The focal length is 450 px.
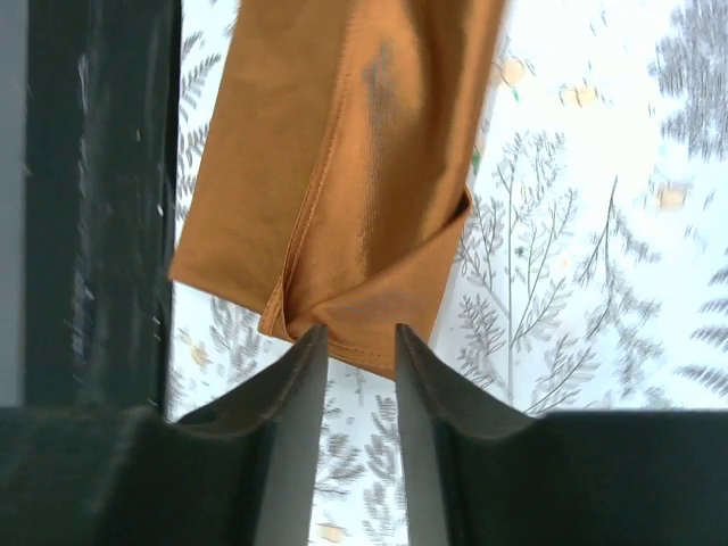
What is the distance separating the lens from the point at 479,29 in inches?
8.20

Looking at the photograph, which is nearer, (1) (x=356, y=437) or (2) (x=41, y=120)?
(1) (x=356, y=437)

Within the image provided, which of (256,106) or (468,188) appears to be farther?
(256,106)

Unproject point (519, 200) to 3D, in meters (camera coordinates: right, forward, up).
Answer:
(0.076, 0.219, 0.038)

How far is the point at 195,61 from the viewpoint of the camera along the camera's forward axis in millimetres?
270

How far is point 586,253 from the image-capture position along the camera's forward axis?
21.1 centimetres

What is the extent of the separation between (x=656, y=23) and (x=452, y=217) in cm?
12.5

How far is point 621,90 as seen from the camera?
0.204 metres

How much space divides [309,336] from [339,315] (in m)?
0.091

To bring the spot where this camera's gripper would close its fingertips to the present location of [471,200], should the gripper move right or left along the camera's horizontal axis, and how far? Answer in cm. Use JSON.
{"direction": "right", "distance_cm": 5.4}

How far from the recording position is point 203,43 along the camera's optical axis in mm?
268

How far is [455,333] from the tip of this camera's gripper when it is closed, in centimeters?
9.5

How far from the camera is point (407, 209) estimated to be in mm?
221

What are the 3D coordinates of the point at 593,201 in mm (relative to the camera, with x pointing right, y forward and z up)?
(108, 209, 36)

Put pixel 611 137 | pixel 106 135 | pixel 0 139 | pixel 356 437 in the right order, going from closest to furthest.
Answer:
pixel 611 137, pixel 356 437, pixel 106 135, pixel 0 139

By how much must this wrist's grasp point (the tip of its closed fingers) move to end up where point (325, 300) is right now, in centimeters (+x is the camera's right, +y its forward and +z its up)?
(-1.8, 7.7, 0.8)

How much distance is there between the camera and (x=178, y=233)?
0.915 feet

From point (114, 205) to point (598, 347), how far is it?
300mm

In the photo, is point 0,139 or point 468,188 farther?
point 0,139

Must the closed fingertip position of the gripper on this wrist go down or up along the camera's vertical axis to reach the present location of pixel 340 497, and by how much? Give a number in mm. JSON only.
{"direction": "down", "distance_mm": 106}

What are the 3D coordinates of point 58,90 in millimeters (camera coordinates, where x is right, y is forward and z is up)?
(-210, 303, 129)

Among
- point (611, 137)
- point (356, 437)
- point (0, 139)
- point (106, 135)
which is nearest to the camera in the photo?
point (611, 137)

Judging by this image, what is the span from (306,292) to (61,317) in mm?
198

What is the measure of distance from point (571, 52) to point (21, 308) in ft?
1.276

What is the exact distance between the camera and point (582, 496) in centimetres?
3.1

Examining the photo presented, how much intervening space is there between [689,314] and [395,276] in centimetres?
13.4

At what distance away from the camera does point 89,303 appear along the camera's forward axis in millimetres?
303
